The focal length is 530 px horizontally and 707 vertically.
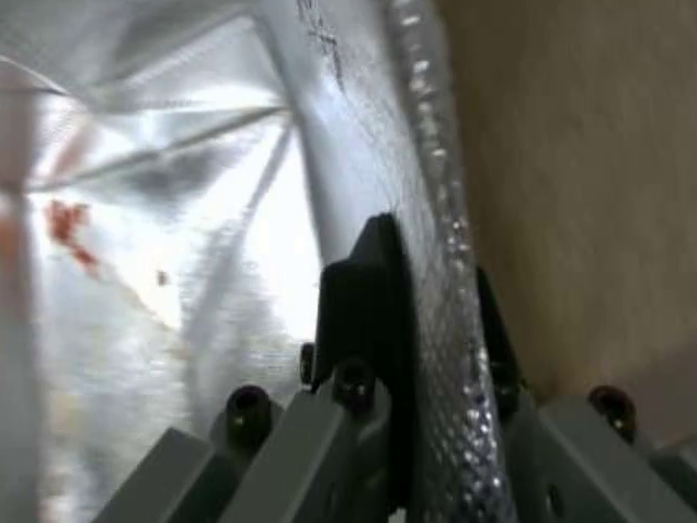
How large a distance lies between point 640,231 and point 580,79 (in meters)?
0.102

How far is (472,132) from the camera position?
40.2 centimetres

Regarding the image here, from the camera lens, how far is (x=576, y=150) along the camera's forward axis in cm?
40.9

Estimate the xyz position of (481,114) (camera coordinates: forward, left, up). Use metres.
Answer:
(0.404, -0.101, 0.084)

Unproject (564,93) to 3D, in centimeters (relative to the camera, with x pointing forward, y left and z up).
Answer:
(41.9, -17.2, 10.0)

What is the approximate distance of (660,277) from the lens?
15.47 inches

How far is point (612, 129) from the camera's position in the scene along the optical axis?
1.368 feet

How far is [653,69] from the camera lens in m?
0.436

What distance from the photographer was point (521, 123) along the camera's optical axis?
0.409 metres

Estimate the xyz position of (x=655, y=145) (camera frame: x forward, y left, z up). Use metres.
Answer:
(0.418, -0.244, 0.069)

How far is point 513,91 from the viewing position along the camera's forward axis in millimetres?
412

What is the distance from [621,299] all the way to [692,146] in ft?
0.401

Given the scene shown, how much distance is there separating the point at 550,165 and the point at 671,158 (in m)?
0.102

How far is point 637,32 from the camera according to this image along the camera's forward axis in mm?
444

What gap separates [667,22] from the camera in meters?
0.451
